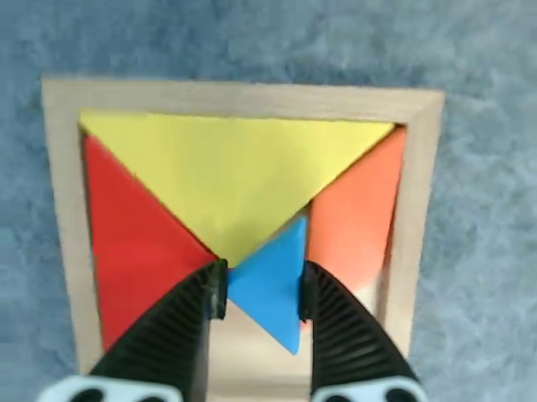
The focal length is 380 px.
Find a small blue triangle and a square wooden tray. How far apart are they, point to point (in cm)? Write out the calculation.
Small blue triangle: pixel (268, 311), depth ≈ 11.6 cm
Square wooden tray: pixel (244, 100), depth ≈ 11.3 cm
Gap in the image plane ≈ 6.4 cm
Depth gap = 11.6 - 11.3 = 0.3 cm
Distance = √(gap in the image plane² + depth gap²) = √(6.4² + 0.3²) = 6.4 cm
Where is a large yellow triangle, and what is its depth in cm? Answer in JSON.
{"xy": [236, 176], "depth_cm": 11.9}
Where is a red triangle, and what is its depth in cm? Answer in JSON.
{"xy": [138, 243], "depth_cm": 12.6}
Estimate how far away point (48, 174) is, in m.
0.13
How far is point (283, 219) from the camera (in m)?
0.12
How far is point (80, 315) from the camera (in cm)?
13.5
